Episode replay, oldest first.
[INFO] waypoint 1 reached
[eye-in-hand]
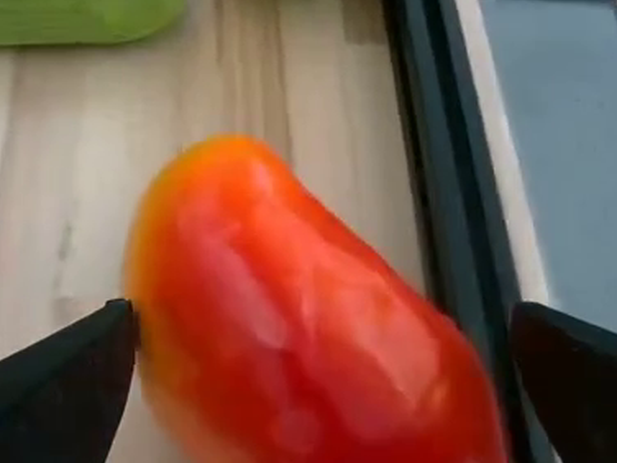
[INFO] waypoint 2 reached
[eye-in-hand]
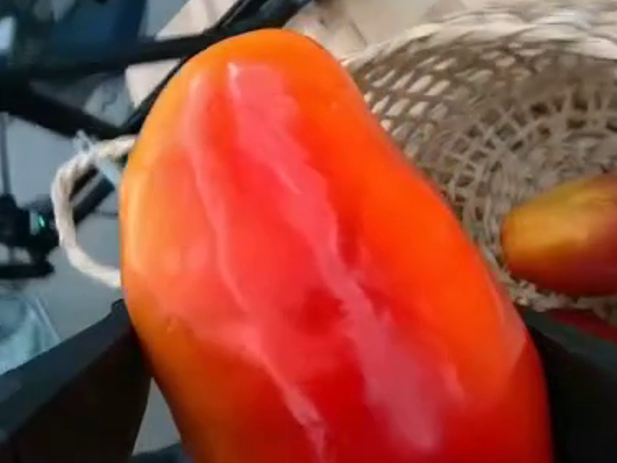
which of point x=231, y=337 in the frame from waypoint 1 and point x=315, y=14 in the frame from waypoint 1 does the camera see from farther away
Point x=315, y=14 in the frame from waypoint 1

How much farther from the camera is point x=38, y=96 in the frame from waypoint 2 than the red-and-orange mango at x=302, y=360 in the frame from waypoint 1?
498 mm

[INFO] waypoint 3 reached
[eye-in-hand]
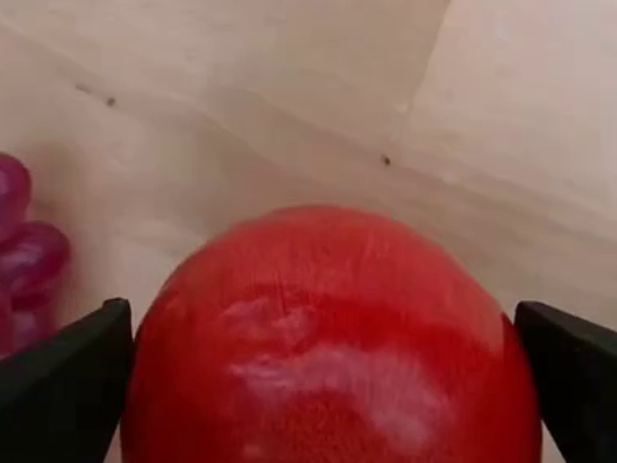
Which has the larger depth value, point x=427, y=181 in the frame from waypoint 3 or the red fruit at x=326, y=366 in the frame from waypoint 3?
Point x=427, y=181 in the frame from waypoint 3

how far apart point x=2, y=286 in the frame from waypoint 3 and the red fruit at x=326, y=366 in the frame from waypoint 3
83 mm

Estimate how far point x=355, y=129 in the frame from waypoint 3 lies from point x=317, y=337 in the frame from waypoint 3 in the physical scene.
62 mm

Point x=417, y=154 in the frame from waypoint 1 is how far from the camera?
186 mm

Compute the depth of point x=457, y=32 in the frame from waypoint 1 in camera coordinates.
191 mm

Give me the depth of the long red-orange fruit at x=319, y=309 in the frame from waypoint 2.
75 mm

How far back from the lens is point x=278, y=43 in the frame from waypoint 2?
91 mm

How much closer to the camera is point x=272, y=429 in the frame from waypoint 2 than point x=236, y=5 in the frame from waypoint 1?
128 mm

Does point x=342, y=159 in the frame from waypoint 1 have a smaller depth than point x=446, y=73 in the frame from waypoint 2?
Yes

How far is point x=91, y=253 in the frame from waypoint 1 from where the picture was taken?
155 mm

